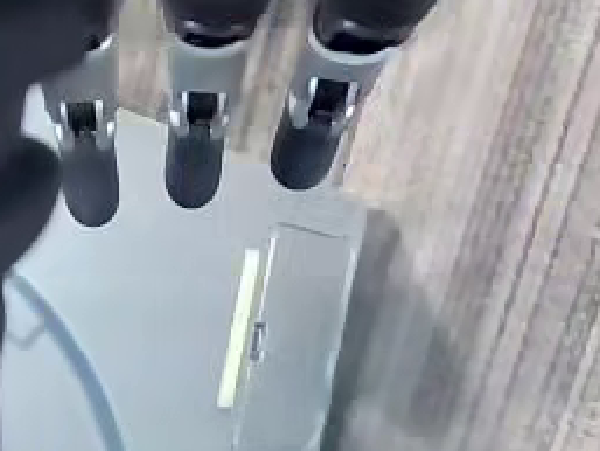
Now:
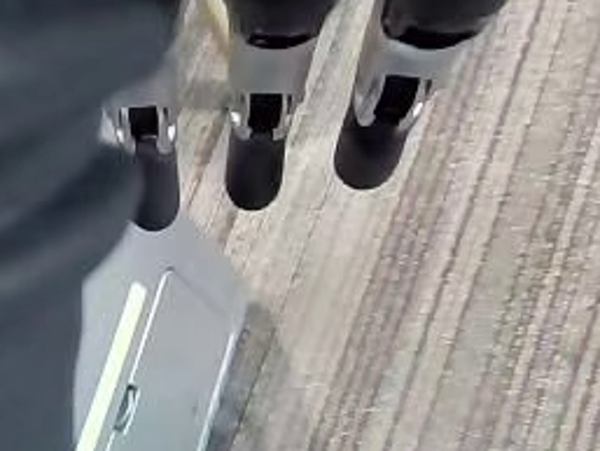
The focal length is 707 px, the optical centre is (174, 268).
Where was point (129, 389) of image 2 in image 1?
[258, 326]
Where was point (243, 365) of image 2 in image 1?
[372, 267]
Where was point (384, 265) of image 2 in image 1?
[494, 161]
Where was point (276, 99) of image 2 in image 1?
moved
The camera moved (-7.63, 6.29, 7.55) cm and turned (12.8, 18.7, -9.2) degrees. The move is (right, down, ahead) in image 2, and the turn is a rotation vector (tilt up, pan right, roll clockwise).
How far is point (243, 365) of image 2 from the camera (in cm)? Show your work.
Same point in image 1: (372, 267)
Lens distortion: small
Without the rotation = (372, 267) rotated by (-12.8, -18.7, 9.2) degrees = (123, 439)
Parallax in x = 123 − 243 = -120 px
Pixels from centre = 123 − 174 = -51 px
Depth = (focal length × move right − pixels from centre × move ahead) / parallax = (707 × (-7.63) − (-51) × 7.55) / (-120) = (-5394.41 − (-385.05)) / (-120) = -5009.36 / (-120) = 41.7 cm
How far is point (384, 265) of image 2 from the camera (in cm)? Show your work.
Same point in image 1: (494, 161)
Lens distortion: small
Without the rotation = (494, 161) rotated by (-12.8, -18.7, 9.2) degrees = (243, 353)
Parallax in x = 243 − 384 = -141 px
Pixels from centre = 243 − 174 = 69 px
Depth = (focal length × move right − pixels from centre × move ahead) / parallax = (707 × (-7.63) − 69 × 7.55) / (-141) = (-5394.41 − 520.95) / (-141) = -5915.36 / (-141) = 42.0 cm
